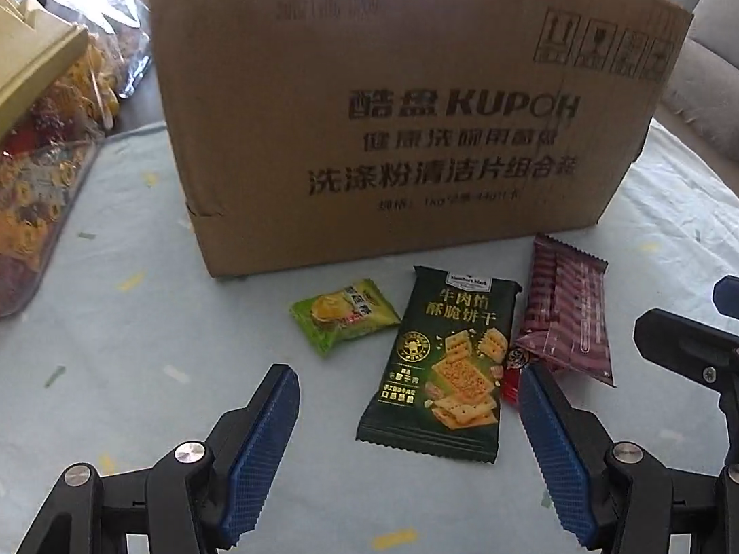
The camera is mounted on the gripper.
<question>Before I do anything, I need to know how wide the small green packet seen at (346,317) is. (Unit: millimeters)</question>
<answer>about 23 mm</answer>
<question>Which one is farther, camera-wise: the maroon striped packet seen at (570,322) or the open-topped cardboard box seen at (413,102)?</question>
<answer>the maroon striped packet</answer>
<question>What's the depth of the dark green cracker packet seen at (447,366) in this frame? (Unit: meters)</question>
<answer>about 0.161 m</answer>
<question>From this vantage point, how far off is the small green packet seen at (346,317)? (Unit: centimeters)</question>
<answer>about 17.0 cm</answer>
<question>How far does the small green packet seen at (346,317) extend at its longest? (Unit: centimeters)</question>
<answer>about 4.0 cm</answer>
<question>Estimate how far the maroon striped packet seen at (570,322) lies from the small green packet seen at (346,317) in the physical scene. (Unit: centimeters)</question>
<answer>about 9.7 cm</answer>
